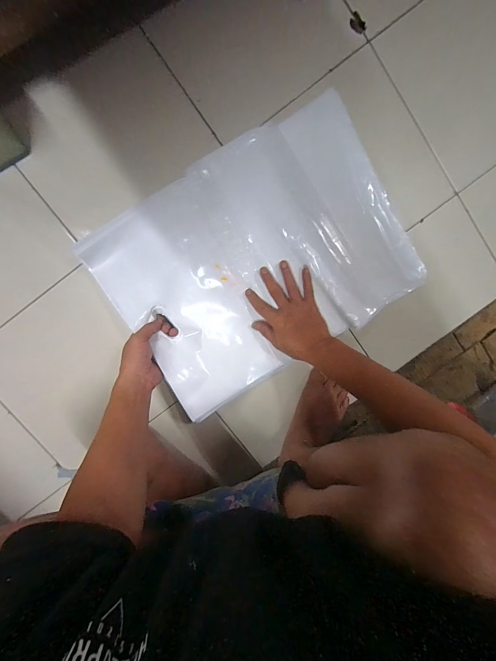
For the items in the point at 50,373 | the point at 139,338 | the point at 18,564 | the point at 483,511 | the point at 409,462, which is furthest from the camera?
the point at 50,373

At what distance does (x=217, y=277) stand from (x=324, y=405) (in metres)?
0.305

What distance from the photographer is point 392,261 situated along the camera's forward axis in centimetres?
49.3

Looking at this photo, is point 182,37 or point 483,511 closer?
point 483,511

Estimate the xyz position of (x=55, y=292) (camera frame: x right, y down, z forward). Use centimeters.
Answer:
(-34.7, -6.9, 49.7)

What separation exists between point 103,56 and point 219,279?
14.90 inches

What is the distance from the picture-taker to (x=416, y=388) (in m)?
0.356

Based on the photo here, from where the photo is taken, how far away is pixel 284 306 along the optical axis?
1.515 feet

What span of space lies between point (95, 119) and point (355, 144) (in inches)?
16.86

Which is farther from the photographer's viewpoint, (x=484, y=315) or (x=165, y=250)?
(x=484, y=315)

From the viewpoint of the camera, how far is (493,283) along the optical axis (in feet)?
1.730

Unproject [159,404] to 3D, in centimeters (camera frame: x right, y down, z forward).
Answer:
(-16.7, 13.9, 52.0)

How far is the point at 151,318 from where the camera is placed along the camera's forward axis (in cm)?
47.6

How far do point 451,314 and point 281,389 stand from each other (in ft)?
1.180

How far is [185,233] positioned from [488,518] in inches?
18.83

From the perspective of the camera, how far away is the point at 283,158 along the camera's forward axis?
44.0 cm

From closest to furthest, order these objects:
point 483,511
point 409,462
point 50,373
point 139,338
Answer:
1. point 483,511
2. point 409,462
3. point 139,338
4. point 50,373

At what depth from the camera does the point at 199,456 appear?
21.36 inches

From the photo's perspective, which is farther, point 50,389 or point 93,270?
point 50,389

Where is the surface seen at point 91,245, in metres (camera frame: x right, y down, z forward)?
(-0.249, -0.135, 0.440)

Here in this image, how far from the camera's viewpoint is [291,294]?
18.16 inches

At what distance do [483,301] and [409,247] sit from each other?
0.631ft

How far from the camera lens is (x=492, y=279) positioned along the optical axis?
1.733 feet
